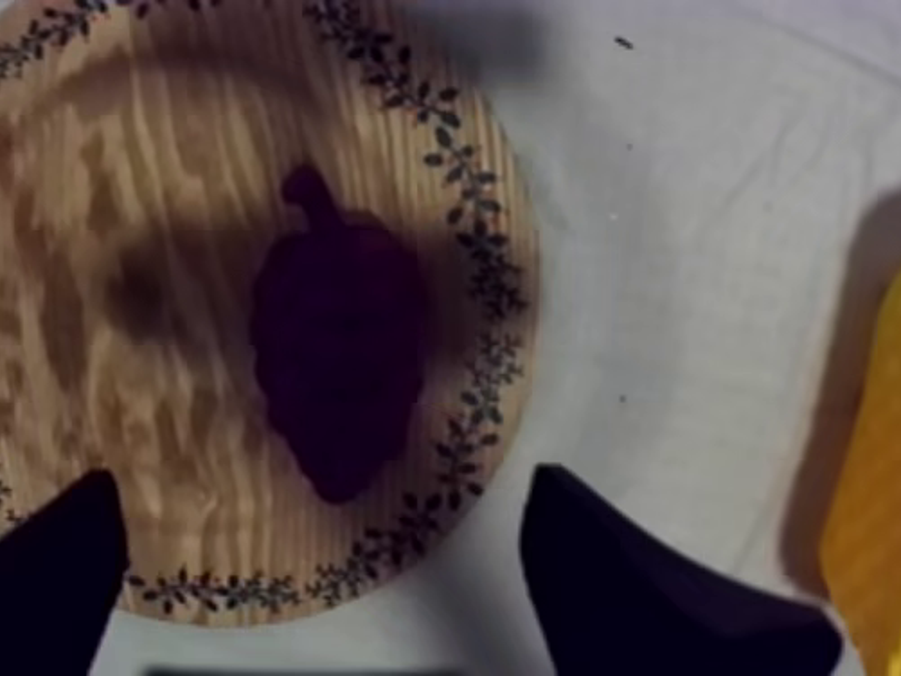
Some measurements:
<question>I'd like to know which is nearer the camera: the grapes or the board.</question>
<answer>the grapes</answer>
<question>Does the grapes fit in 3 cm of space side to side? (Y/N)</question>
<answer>N</answer>
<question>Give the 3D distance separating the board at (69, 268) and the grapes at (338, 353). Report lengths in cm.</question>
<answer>13.6 cm</answer>
